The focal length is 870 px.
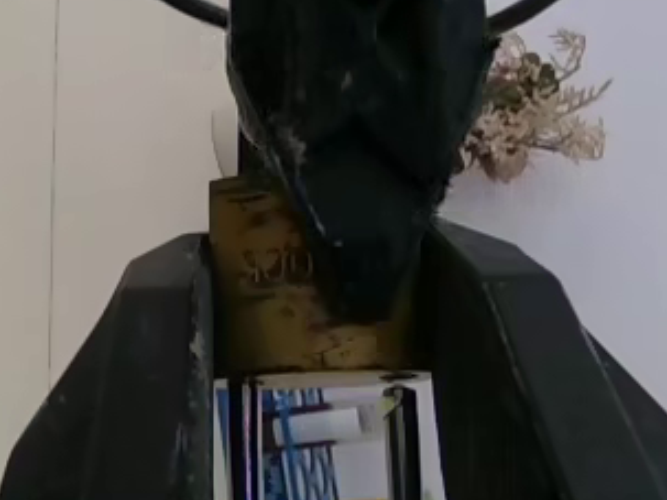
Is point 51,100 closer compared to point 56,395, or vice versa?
point 56,395

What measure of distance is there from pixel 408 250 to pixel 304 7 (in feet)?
0.09

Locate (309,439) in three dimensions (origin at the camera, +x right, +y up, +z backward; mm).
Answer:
(-18, -127, -600)

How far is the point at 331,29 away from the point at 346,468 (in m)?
0.58

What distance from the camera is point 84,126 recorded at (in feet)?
1.39

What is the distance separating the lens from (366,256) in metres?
0.09

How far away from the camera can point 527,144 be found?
0.71 metres

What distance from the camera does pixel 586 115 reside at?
0.76m

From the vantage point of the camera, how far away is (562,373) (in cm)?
7.1

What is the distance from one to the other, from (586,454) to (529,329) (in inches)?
0.47

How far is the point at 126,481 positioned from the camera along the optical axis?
0.207ft

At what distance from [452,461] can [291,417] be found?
0.52 metres

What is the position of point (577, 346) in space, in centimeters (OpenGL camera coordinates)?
(1.9, -0.8, -7.4)

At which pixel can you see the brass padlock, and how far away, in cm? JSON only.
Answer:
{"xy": [291, 287], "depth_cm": 9.2}

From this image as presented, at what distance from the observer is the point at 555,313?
0.251ft

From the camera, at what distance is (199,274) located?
0.09 meters
